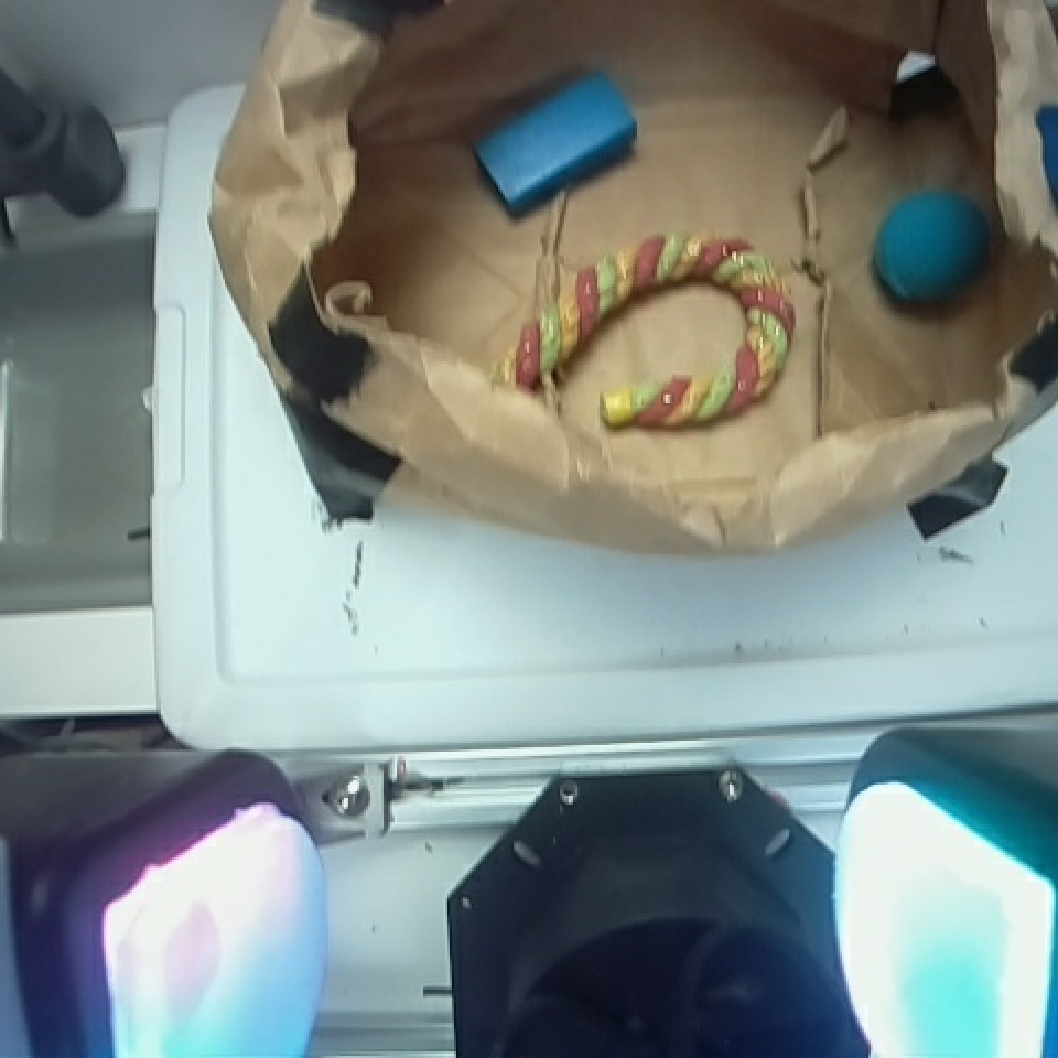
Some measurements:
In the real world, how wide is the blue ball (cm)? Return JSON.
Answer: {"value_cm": 4.1}
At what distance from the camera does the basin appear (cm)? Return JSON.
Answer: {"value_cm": 36.2}
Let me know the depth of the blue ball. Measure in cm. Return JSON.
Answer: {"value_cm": 25.9}
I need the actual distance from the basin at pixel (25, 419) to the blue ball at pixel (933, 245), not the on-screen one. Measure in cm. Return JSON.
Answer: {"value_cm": 42.9}
